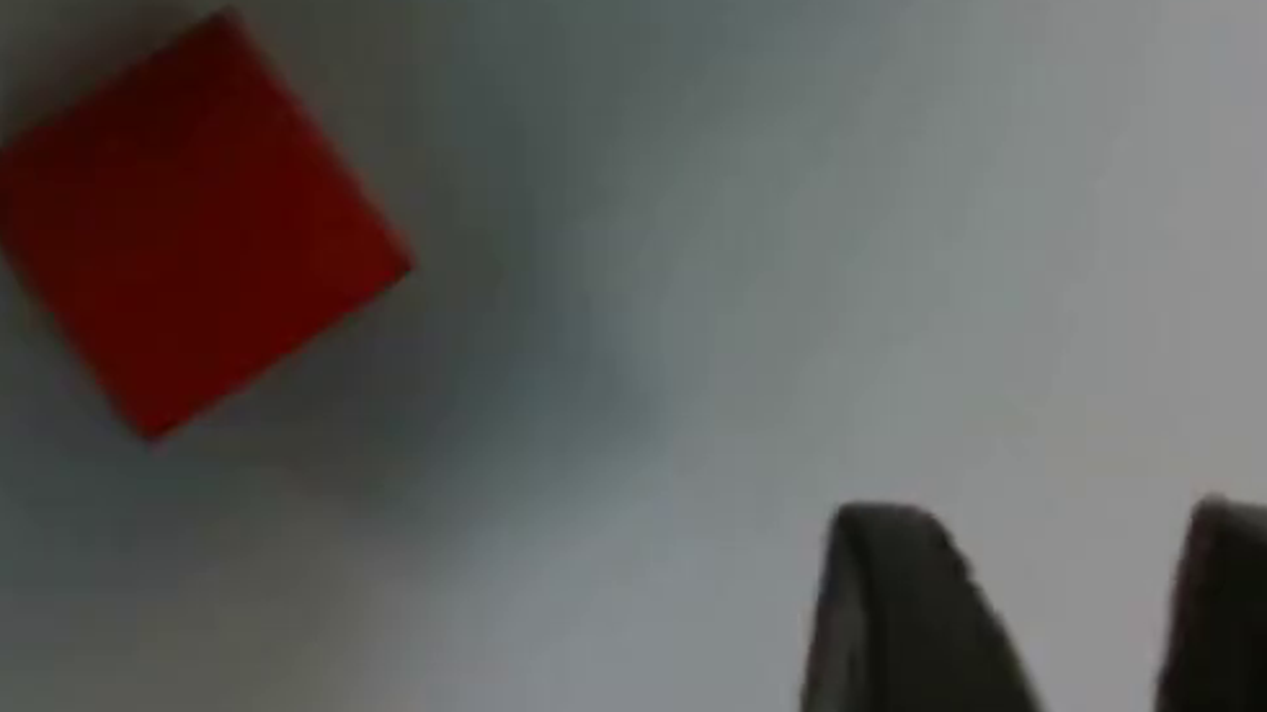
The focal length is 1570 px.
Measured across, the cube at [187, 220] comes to five centimetres.
